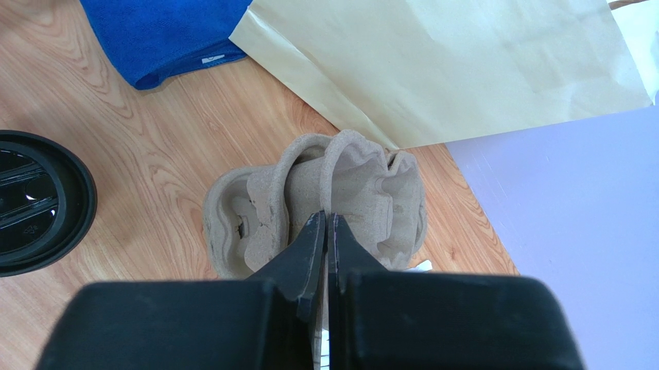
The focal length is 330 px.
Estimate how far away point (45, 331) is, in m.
0.272
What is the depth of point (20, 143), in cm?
20.1
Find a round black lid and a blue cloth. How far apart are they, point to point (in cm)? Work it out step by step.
Round black lid: pixel (47, 181), depth ≈ 19.8 cm
Blue cloth: pixel (163, 36), depth ≈ 30.2 cm
Offset across the image ≈ 13.5 cm
Depth offset = 30.2 - 19.8 = 10.4 cm
Total distance = √(offset across the image² + depth offset²) = √(13.5² + 10.4²) = 17.0 cm
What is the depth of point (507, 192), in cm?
45.1
